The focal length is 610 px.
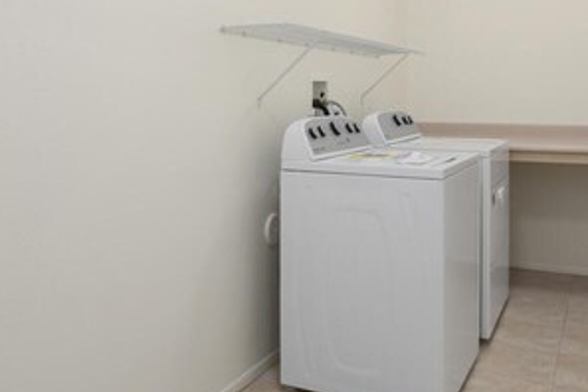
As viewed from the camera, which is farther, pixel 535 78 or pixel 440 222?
pixel 535 78

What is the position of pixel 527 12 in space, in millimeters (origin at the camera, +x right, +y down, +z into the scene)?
(1413, -1113, 3617)

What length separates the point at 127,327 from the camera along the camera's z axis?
1.77 meters

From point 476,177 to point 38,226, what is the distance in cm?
170

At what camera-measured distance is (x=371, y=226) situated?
6.86 feet

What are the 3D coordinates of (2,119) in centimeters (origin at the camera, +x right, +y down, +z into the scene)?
(-64, -17, 134)

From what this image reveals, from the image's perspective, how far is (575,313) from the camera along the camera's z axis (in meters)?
3.16

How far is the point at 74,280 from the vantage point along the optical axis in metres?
1.57

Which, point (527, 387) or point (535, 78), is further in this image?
point (535, 78)

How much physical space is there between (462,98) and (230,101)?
215 centimetres

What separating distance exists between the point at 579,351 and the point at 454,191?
3.58 ft

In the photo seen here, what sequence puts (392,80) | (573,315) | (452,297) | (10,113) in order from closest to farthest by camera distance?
(10,113) < (452,297) < (573,315) < (392,80)

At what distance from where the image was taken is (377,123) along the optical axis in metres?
2.80

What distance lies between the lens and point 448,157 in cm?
230

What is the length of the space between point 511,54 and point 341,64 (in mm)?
1299

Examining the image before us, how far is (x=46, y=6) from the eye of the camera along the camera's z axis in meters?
1.41

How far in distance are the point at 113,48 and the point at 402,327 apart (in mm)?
1266

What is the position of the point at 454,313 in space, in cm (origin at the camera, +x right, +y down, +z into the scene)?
(54, 39, 215)

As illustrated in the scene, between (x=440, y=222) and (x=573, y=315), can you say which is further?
(x=573, y=315)

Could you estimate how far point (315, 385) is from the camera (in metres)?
2.28

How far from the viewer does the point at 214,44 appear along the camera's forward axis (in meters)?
2.03

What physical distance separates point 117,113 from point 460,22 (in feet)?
9.08

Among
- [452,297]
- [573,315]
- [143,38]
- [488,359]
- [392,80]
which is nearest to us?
[143,38]
